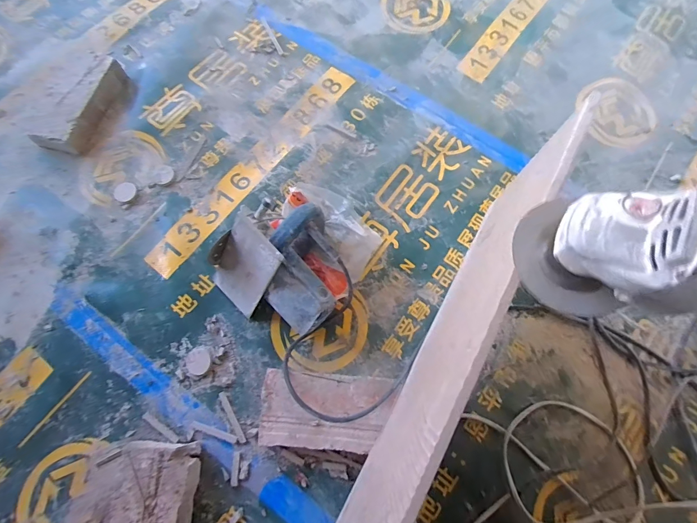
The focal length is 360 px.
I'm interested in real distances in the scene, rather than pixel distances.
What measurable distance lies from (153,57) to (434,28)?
0.64 m

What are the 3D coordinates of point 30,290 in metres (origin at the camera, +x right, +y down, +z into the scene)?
(-0.574, 0.052, 0.627)

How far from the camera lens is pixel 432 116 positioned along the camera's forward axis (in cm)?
74.7

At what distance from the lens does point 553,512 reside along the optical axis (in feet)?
1.78

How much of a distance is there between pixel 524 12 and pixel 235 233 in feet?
2.79

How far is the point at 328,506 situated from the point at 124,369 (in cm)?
39.0

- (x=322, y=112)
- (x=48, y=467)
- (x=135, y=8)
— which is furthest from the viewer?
(x=135, y=8)

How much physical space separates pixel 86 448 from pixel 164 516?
184 mm

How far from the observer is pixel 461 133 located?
0.74 m

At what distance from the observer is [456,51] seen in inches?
31.77

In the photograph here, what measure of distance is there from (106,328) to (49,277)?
0.560 ft

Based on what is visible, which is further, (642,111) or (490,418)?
(642,111)

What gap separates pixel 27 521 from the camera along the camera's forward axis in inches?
19.74

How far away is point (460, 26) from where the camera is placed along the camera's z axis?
0.82m

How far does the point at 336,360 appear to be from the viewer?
0.60 metres

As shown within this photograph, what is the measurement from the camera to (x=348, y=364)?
59.6cm

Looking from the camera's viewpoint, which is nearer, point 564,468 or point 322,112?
point 564,468

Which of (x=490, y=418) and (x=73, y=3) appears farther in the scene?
(x=73, y=3)

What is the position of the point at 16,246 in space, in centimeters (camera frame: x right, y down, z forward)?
(-63.4, -2.9, 66.2)

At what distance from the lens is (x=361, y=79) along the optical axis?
772 millimetres

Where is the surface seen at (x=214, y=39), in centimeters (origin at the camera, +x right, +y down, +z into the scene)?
(-30.5, -50.4, 79.5)

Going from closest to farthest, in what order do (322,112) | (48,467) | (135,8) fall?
(48,467), (322,112), (135,8)

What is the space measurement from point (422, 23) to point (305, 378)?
81.4cm
